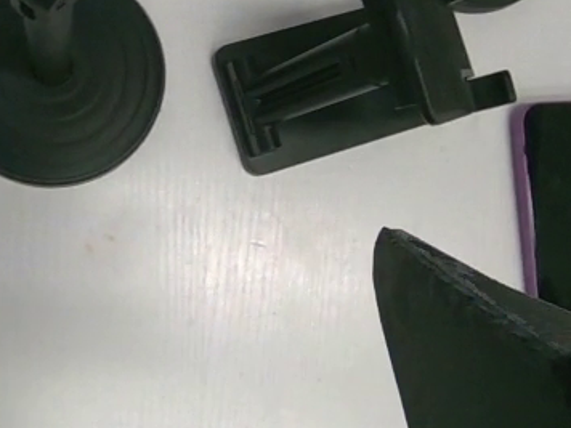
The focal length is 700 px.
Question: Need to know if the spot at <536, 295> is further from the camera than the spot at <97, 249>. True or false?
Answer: true

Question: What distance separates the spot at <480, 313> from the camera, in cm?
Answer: around 10.4 centimeters

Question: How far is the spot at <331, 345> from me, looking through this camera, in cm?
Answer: around 37.6 centimeters

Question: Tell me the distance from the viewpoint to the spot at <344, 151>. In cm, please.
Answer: around 38.0 centimeters

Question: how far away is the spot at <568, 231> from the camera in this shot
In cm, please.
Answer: around 41.1 centimeters

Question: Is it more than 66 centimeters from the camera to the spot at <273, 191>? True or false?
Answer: false

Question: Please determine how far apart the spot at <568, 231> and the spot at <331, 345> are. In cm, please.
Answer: around 14.8 centimeters

